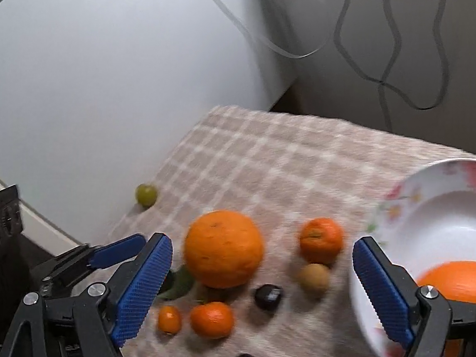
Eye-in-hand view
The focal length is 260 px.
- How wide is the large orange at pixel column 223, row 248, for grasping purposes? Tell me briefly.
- About 0.068 meters across.
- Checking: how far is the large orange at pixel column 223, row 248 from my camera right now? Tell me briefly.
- Estimated at 0.194 meters.
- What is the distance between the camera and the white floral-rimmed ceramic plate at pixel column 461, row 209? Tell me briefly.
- Roughly 0.165 meters.
